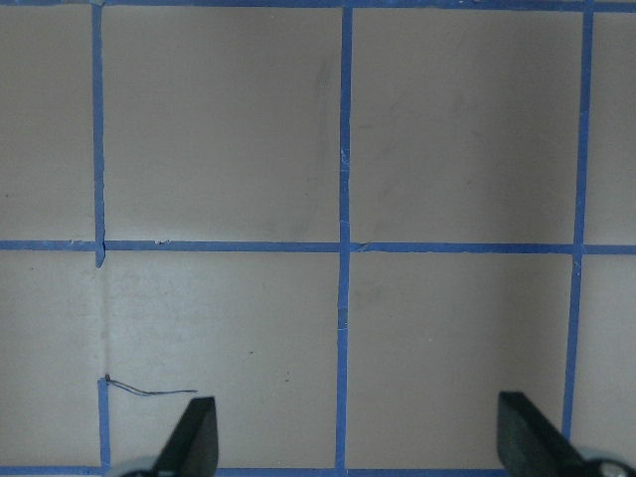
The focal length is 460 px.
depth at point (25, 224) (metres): 0.464
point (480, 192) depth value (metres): 0.466
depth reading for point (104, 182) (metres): 0.461
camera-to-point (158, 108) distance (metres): 0.454
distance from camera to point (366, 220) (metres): 0.468
